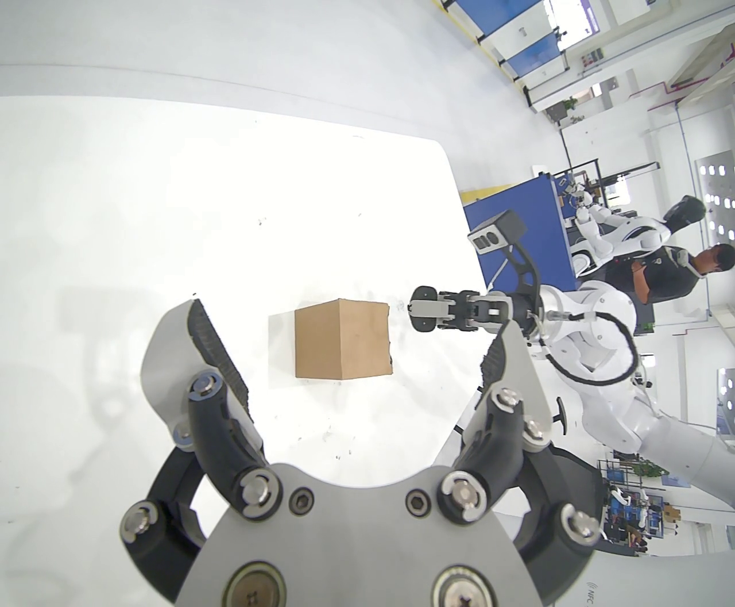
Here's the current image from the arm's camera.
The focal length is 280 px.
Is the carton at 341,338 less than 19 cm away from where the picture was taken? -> no
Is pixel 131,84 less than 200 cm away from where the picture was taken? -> yes
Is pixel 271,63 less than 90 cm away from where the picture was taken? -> no
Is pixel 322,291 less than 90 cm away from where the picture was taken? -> yes
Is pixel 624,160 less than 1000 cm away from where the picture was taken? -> yes
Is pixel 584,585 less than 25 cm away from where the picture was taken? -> no
